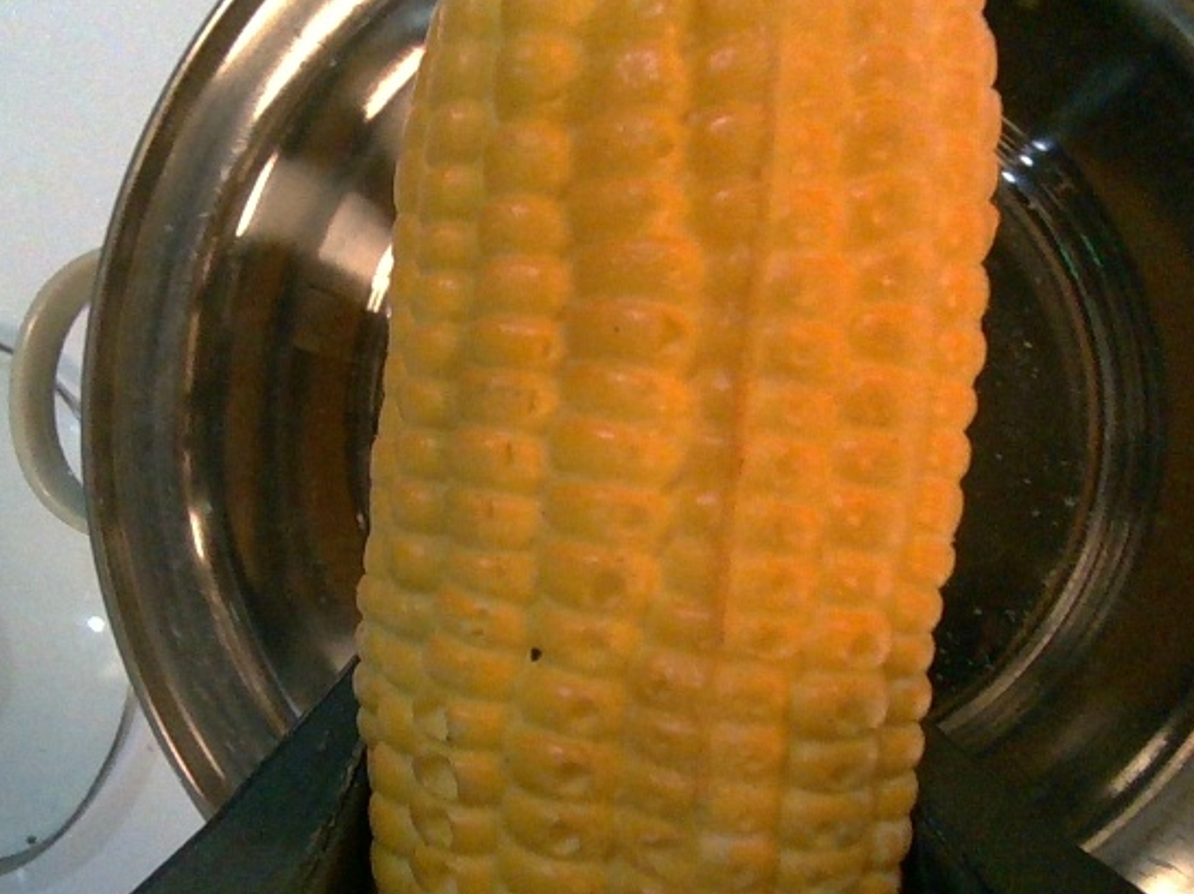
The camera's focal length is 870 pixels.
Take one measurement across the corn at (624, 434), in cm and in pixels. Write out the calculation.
Real span ≈ 4.6 cm
Edge pixels: (383, 412), (966, 467)
Span in the image = √((966 − 383)² + (467 − 412)²) = 586 px
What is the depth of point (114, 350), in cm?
18.9
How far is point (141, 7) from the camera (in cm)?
34.9
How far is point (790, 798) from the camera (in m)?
0.062
